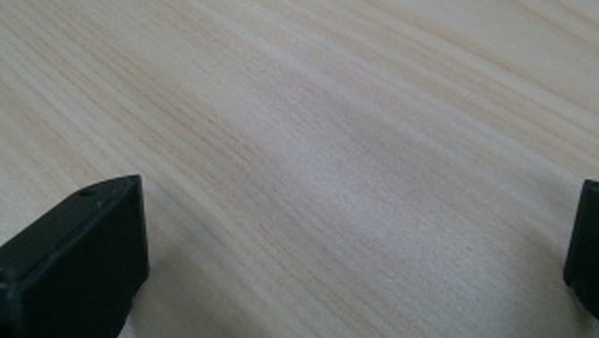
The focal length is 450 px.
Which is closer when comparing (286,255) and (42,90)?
(286,255)

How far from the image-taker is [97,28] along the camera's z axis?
0.139 m

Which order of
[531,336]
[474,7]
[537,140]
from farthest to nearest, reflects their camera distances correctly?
[474,7] > [537,140] > [531,336]

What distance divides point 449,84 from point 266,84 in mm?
51

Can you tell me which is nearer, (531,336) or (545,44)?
(531,336)

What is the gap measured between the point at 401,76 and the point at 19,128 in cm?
10.6

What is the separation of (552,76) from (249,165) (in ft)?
0.288

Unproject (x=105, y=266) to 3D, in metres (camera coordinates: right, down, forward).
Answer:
(-0.031, 0.016, 0.074)

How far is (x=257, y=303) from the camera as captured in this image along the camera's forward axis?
102 mm

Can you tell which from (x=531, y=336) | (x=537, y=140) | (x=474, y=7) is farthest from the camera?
(x=474, y=7)

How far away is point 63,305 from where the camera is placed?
6.3 cm

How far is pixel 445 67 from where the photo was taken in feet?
0.418

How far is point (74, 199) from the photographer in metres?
0.077

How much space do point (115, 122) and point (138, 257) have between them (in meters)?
0.052

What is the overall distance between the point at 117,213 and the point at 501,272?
0.270 ft

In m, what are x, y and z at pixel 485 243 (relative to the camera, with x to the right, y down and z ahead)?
(0.044, 0.017, 0.105)

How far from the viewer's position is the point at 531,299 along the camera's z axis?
99 millimetres

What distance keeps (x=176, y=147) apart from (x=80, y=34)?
0.173ft

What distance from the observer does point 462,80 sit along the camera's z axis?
125 millimetres

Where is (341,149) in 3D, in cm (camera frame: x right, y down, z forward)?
(1.1, -0.5, 11.8)

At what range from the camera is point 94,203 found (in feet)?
0.246

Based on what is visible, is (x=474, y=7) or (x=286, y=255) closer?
(x=286, y=255)

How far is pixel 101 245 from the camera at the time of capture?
7.2 cm
